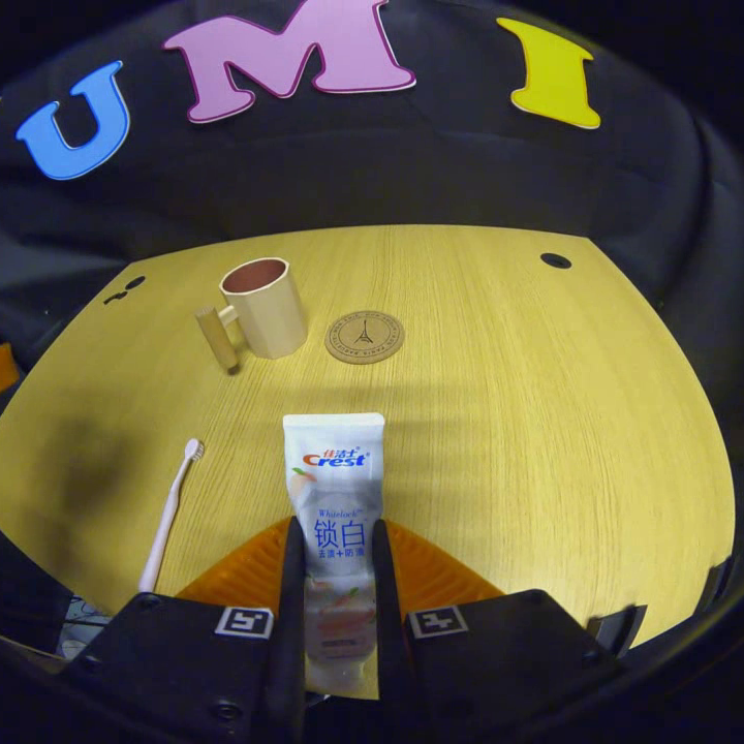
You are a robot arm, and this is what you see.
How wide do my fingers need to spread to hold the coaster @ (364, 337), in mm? 93
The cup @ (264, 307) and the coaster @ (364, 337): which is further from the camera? coaster
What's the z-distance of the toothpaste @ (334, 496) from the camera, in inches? 5.2
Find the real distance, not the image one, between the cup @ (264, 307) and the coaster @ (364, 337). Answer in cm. 12.6
